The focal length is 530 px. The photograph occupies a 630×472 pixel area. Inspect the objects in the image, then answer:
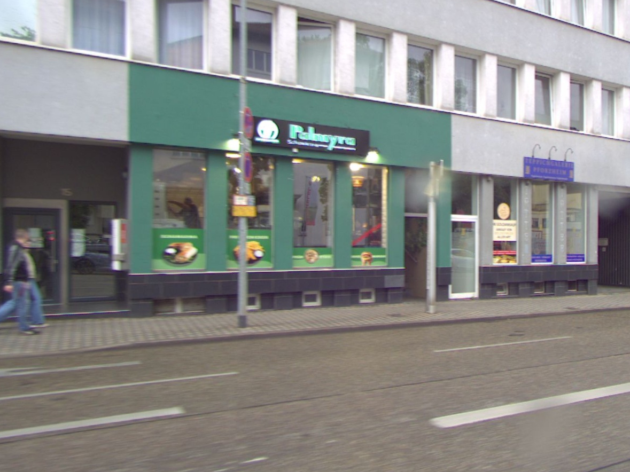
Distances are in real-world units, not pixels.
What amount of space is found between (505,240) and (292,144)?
28.1 feet

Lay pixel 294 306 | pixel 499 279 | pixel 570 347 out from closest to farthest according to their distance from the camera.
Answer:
1. pixel 570 347
2. pixel 294 306
3. pixel 499 279

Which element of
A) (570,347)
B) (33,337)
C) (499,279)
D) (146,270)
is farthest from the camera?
(499,279)

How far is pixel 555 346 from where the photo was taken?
7649 mm

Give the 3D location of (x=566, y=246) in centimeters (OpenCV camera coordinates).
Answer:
(881, 36, 1745)

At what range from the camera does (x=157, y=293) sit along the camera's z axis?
12.0 metres

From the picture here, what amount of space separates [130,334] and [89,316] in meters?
2.10

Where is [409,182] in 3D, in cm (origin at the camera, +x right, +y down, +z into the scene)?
(282, -154, 1559)

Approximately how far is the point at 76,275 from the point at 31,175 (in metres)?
2.32

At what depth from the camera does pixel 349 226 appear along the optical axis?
1340 cm

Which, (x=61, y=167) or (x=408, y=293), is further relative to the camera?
(x=408, y=293)

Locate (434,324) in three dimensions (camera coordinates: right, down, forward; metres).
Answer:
(2.51, 1.79, 10.79)

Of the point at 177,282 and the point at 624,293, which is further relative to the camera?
the point at 624,293

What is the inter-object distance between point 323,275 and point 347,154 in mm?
2959

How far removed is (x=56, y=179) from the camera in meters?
12.8

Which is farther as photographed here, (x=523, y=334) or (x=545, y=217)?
(x=545, y=217)

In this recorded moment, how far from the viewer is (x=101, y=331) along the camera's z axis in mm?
9838

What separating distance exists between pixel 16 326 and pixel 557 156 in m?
14.7

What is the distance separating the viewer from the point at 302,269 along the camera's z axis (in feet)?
42.5

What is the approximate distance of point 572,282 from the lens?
16800 millimetres

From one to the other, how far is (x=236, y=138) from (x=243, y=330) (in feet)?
11.6

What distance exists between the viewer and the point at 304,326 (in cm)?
1039

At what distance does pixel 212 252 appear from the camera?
1221 cm
